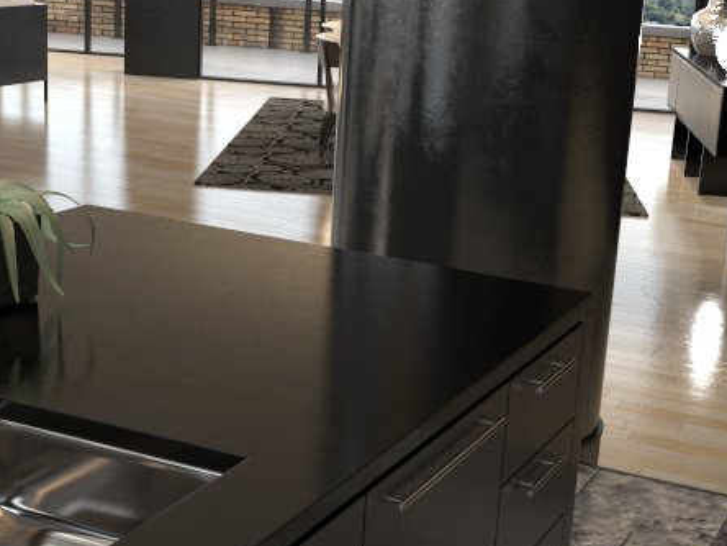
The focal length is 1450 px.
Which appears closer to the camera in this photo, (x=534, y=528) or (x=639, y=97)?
(x=534, y=528)

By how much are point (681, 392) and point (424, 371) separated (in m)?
3.46

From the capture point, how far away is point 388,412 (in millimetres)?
2058

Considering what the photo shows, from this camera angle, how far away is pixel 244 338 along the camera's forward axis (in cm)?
235

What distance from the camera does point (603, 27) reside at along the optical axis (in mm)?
3937

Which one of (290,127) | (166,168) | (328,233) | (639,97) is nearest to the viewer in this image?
(328,233)

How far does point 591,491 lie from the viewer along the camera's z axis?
3967 millimetres

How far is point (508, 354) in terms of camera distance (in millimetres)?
2347

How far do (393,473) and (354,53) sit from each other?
2160 millimetres

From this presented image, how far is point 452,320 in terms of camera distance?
252 centimetres

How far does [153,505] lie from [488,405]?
0.59 meters

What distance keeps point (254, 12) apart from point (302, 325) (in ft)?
35.8

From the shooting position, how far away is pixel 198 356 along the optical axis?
7.39 ft

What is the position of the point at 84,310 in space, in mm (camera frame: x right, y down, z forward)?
(-468, 64, 2453)

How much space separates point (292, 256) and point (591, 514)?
1.37 m

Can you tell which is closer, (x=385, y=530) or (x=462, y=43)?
(x=385, y=530)

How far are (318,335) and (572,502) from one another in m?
0.75

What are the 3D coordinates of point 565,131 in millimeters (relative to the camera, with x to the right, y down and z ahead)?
(556, -386, 3959)

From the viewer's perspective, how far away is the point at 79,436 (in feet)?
6.52

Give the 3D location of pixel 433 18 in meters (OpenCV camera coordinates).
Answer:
(0.18, -0.66, 3.81)

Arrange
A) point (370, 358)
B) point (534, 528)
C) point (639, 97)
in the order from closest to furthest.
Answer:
point (370, 358), point (534, 528), point (639, 97)

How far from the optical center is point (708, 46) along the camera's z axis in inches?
410
